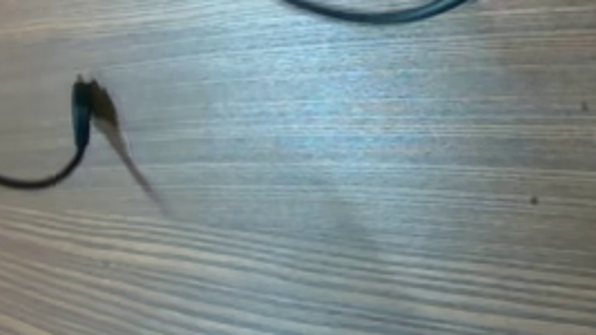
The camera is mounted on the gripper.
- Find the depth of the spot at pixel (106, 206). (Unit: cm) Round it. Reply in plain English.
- Seen from the camera, the spot at pixel (106, 206) lies at a depth of 48cm.
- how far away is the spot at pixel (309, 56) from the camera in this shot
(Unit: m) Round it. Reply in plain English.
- The spot at pixel (309, 56) appears at a camera distance of 0.40m.
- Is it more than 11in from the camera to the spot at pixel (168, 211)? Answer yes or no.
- yes
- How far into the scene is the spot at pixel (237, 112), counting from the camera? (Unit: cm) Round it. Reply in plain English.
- The range from the camera to the spot at pixel (237, 112) is 42cm.
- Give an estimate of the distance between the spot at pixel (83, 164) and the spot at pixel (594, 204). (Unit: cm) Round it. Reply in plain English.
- Measured in 3D, the distance from the spot at pixel (83, 164) to the spot at pixel (594, 204) is 32cm.
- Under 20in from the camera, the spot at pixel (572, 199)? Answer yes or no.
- yes
